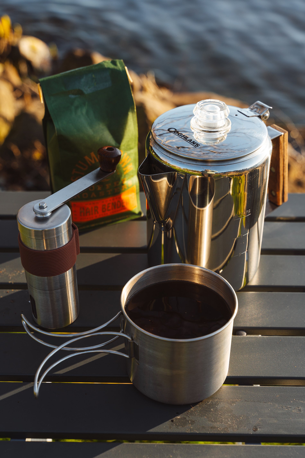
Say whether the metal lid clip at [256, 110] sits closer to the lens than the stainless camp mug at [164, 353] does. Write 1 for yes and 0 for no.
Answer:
0
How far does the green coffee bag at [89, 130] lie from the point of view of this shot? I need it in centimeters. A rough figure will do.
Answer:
It's about 81 cm away.
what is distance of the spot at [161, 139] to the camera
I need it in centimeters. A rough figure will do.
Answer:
Roughly 68 cm from the viewpoint.
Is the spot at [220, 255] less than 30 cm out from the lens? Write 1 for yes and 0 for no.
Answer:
0
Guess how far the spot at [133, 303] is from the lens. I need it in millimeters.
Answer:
648 mm, roughly.
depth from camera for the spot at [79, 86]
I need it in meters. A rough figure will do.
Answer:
0.81 m, roughly.
